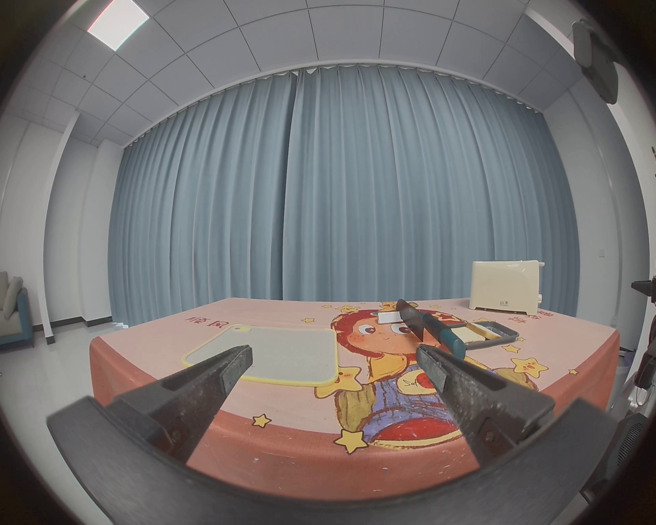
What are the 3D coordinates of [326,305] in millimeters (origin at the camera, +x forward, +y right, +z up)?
(658, -4, -159)

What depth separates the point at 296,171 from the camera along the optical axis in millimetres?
1219

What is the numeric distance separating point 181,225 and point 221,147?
799 mm

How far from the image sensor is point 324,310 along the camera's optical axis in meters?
0.59

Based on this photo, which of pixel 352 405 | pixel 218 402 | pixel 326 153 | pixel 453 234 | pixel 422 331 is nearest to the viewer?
pixel 218 402

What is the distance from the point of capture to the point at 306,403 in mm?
173

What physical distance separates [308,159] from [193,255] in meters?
1.25

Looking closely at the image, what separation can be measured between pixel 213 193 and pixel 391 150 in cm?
147.0

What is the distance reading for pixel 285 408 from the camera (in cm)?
16.3

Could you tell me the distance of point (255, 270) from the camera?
4.145ft

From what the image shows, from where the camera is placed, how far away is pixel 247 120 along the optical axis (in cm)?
129.5

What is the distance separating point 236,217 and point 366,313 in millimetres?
1240

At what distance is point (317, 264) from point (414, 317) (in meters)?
0.93

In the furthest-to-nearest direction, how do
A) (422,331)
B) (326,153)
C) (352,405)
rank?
(326,153)
(422,331)
(352,405)

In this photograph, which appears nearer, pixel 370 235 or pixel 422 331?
pixel 422 331

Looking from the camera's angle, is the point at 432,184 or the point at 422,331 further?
the point at 432,184

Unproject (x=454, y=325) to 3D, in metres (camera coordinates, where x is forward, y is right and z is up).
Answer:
(0.346, 0.292, -0.144)

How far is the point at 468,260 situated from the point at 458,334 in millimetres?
1138

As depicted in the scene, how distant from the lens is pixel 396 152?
1159mm

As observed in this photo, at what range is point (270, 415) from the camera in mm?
149

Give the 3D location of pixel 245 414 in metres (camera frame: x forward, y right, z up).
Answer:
(0.145, -0.089, -0.164)

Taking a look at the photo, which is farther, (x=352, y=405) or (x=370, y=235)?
(x=370, y=235)

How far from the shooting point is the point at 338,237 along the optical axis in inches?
48.02
